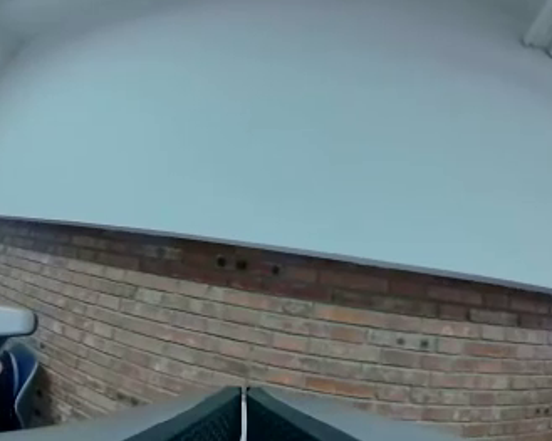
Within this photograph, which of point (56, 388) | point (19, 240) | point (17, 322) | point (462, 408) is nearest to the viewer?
point (17, 322)

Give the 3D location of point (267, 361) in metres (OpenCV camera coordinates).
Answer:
(-0.021, 0.470, 0.767)

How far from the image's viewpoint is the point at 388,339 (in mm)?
769

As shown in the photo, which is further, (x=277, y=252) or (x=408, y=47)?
(x=408, y=47)

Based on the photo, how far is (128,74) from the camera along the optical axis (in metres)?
1.106

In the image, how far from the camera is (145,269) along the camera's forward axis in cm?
90.6

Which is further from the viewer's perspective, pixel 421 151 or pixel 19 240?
pixel 19 240

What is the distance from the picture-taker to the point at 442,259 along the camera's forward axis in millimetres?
716

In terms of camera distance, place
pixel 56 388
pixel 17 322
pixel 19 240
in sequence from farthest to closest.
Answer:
1. pixel 19 240
2. pixel 56 388
3. pixel 17 322

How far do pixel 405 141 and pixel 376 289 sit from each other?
523mm

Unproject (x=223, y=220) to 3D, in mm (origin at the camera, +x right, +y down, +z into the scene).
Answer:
(-164, -2, 796)

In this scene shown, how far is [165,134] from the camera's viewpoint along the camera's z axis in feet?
3.072

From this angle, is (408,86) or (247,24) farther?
(247,24)

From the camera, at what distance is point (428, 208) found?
77.1 cm

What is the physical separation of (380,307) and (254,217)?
521 mm

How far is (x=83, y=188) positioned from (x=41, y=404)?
1073 millimetres

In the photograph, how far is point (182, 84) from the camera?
1.027 metres

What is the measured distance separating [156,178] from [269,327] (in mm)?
668

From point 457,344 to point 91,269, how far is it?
1.485 meters

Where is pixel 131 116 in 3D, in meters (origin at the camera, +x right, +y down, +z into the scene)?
(-0.616, -0.476, 0.995)

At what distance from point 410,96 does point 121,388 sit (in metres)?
1.608

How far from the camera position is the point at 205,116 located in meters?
0.947

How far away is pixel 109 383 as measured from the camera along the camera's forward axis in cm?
75.3
